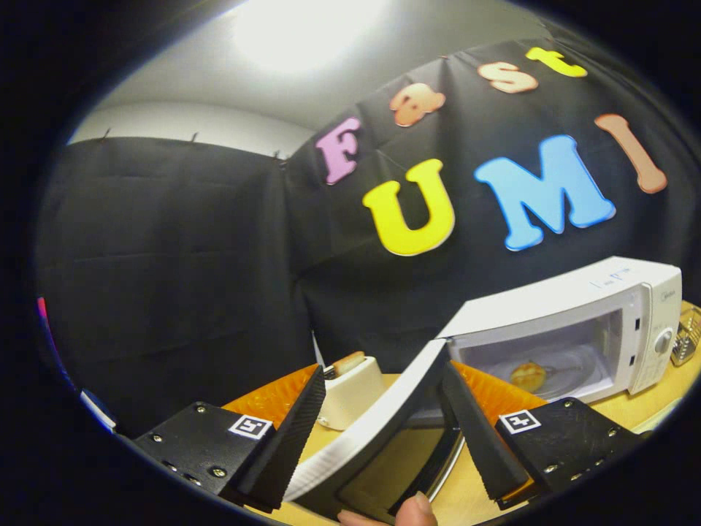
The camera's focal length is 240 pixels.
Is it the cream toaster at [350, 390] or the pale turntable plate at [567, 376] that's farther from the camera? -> cream toaster
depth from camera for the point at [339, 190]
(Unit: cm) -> 95.7
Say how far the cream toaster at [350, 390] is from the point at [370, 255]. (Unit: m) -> 0.517
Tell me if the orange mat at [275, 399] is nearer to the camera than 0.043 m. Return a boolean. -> false
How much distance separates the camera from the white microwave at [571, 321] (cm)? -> 20.4
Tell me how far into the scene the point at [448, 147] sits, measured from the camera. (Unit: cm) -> 63.8
